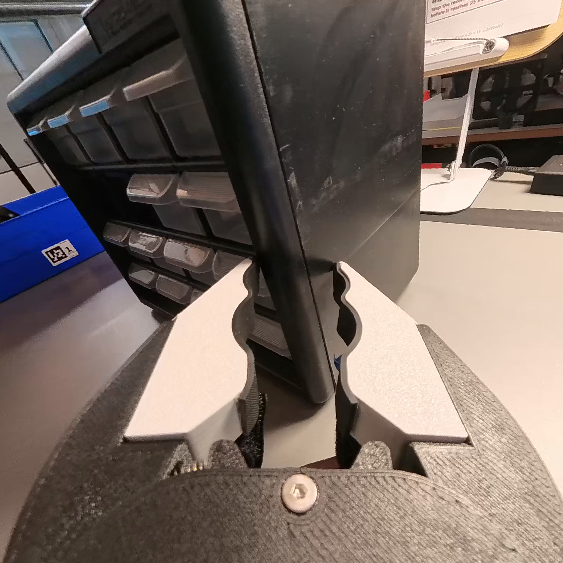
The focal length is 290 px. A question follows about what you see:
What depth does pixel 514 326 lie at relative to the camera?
0.675ft

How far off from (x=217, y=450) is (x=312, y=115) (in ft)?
0.385

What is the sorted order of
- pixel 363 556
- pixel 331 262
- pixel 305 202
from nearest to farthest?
pixel 363 556 → pixel 305 202 → pixel 331 262

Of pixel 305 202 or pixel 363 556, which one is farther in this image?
pixel 305 202

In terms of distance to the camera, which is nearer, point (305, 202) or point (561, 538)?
point (561, 538)

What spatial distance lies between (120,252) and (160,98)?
21.0cm

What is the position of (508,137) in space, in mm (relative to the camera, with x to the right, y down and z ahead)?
(968, -612, 1208)

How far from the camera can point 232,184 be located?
116 mm

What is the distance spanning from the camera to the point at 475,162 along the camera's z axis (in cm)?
46.7

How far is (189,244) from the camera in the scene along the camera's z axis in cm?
20.0

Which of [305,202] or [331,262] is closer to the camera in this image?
[305,202]

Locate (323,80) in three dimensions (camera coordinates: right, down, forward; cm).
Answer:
(1.7, -7.9, 11.7)

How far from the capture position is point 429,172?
48.4cm

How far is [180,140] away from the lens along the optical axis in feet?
0.470

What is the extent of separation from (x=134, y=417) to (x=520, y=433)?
0.086 metres

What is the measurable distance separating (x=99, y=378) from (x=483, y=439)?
0.309 metres

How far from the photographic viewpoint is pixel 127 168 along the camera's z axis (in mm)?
198

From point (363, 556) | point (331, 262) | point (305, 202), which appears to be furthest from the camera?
point (331, 262)

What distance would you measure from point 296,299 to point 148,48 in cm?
11.2

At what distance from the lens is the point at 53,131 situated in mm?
241

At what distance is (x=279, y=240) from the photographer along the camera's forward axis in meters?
0.123

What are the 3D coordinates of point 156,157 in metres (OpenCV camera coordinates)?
(-0.068, -0.068, 0.170)
